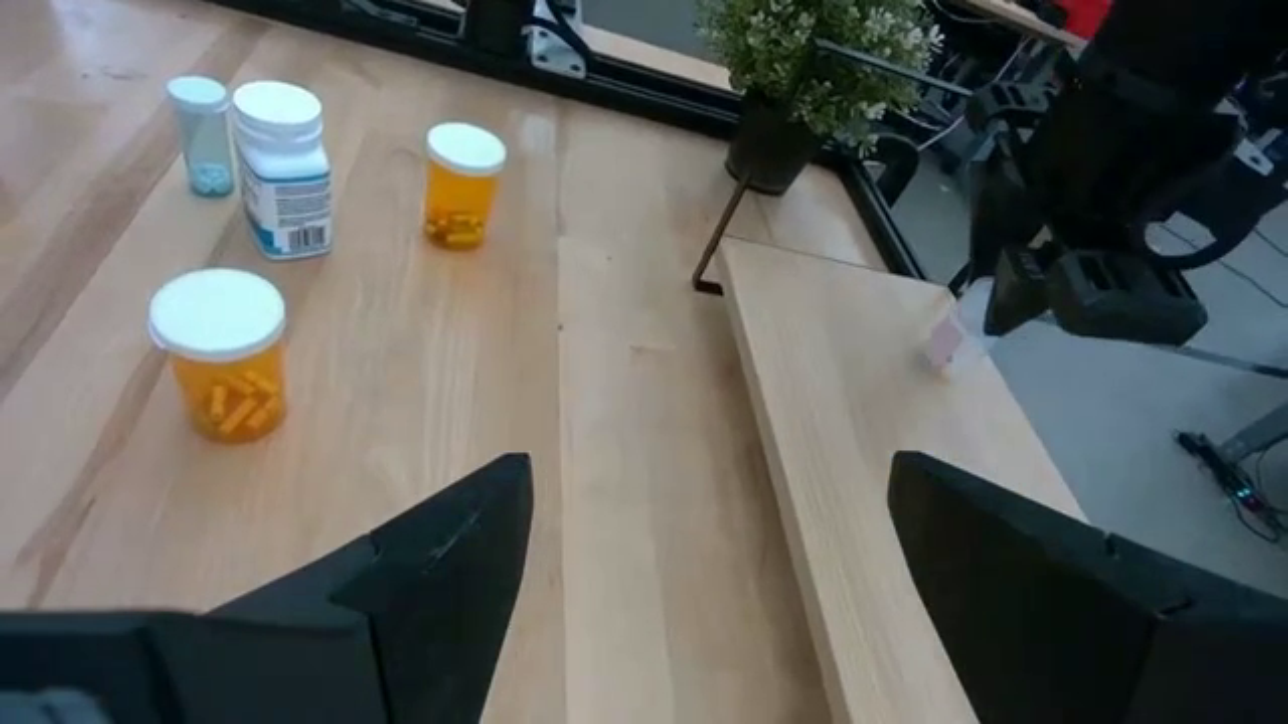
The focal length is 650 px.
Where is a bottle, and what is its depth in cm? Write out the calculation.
Location: (284, 163)
Endpoints: (272, 81), (296, 258)
Size in the image = sqrt((296 - 272)**2 + (258 - 81)**2) = 179 px
Real size ~ 9.1 cm
Depth = focal length * real size / size in the image = 650 * 9.1 / 179 = 33.0 cm
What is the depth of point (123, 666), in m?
0.04
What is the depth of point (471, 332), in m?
0.37
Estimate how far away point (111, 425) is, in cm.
27.4
